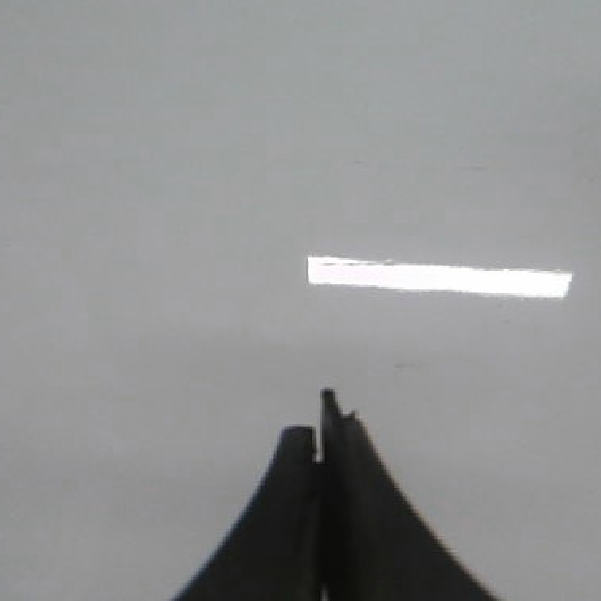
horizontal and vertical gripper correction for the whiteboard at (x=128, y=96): 98 millimetres left, then 13 millimetres up
